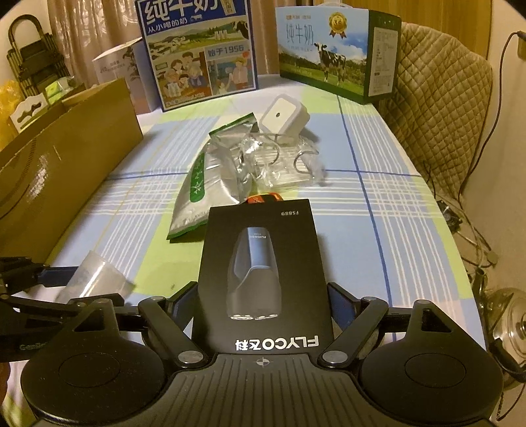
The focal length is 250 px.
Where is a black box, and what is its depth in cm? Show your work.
Location: (262, 288)
Opposite edges: (199, 273), (324, 280)
Apparent size = sqrt((324 - 199)^2 + (280 - 273)^2) = 125 px
Real size: about 6.4 cm
Distance from the camera = focal length * real size / apparent size = 250 * 6.4 / 125 = 12.8 cm
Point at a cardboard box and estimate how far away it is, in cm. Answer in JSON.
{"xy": [340, 51], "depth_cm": 37.1}
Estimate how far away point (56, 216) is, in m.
0.238
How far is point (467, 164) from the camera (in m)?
0.586
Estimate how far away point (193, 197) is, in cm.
23.2
